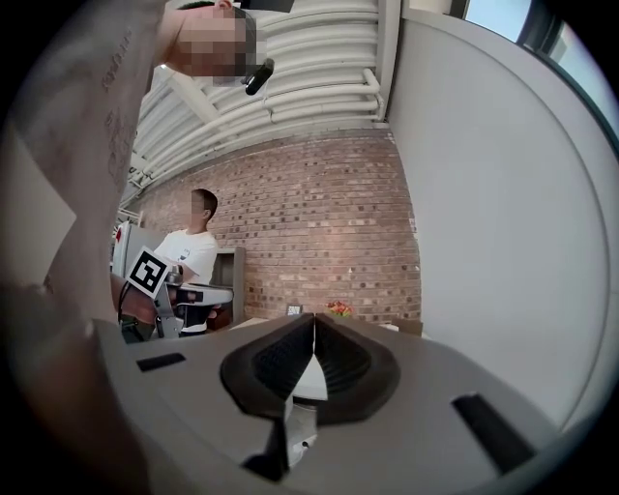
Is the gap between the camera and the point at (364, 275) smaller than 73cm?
nope
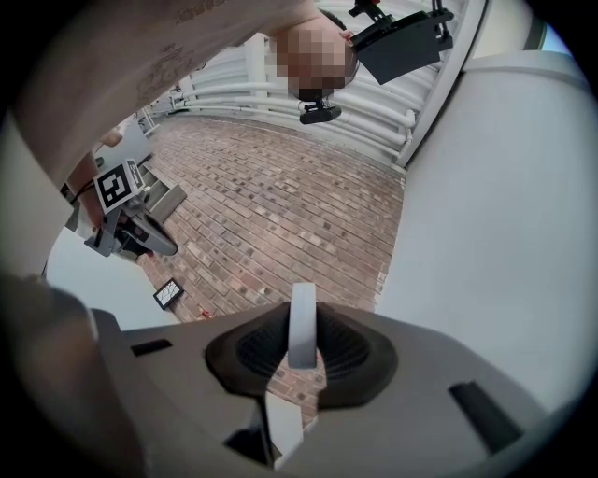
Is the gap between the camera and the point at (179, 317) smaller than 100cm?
yep
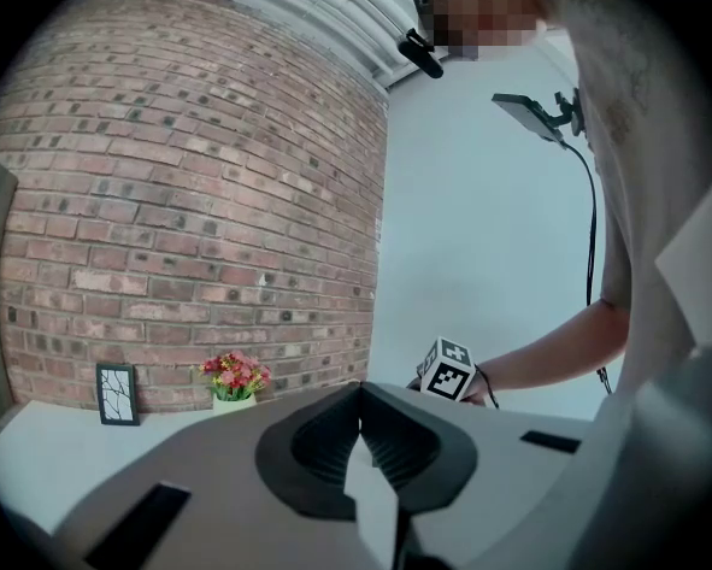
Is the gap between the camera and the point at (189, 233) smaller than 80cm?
yep
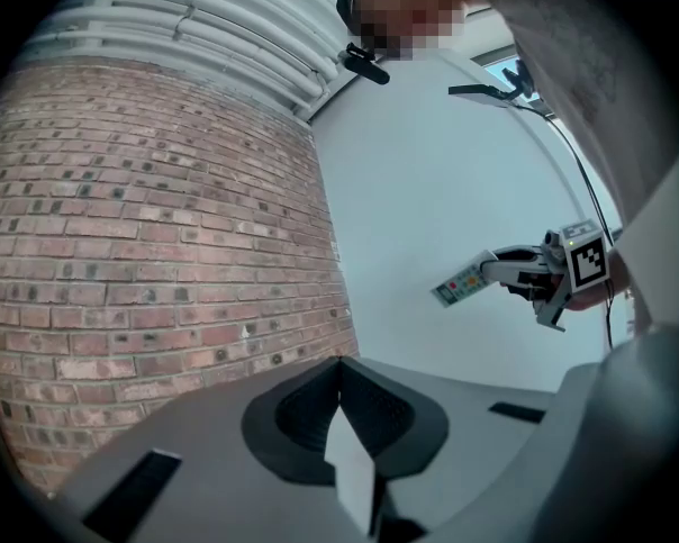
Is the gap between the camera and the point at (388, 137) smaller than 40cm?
nope
